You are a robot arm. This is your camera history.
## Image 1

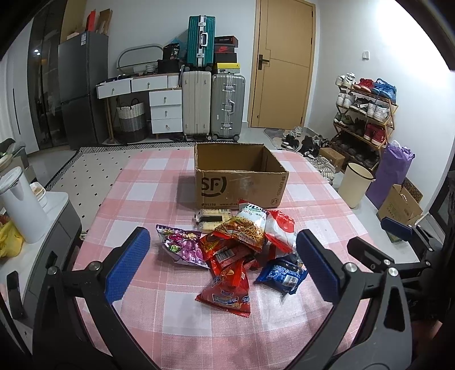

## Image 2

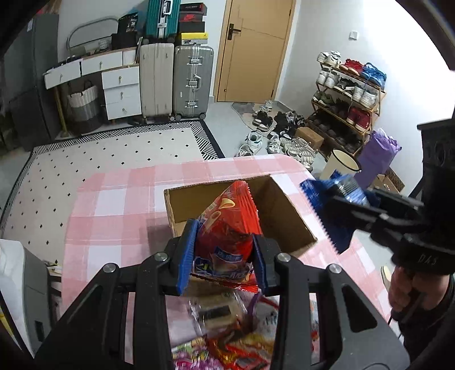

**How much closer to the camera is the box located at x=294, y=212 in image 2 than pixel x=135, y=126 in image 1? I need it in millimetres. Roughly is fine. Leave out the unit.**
1446

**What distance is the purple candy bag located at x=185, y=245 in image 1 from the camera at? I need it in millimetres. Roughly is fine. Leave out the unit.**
278

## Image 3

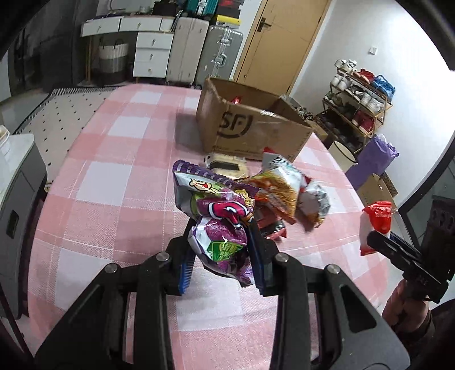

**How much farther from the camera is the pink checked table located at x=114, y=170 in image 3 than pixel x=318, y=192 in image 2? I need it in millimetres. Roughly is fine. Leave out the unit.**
102

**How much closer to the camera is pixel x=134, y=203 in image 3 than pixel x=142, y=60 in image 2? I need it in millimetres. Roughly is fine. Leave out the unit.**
915

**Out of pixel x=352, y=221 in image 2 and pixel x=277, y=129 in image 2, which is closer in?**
pixel x=352, y=221 in image 2

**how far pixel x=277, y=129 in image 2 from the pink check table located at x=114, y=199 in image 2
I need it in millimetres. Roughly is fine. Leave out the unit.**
1576

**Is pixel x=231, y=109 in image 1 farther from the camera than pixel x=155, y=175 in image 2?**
Yep

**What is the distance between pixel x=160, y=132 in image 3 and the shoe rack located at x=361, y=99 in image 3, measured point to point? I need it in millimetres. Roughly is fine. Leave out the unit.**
1700

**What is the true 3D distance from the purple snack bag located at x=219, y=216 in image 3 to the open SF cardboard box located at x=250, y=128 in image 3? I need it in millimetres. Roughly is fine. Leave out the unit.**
225

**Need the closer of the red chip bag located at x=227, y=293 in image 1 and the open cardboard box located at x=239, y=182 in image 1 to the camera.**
red chip bag

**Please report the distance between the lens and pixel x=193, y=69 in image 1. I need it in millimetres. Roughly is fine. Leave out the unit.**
1568

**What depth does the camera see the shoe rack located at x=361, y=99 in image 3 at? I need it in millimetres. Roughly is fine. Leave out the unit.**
1098

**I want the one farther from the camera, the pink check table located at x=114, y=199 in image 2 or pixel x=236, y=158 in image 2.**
pixel x=236, y=158 in image 2

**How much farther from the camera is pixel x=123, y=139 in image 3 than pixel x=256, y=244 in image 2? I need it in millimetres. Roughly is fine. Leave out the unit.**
190

